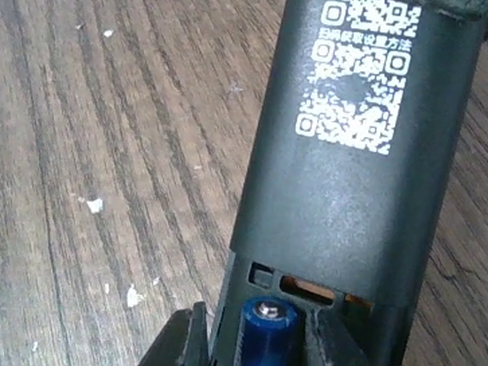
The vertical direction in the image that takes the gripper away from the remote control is down.
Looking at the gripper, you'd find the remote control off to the right in this shot.
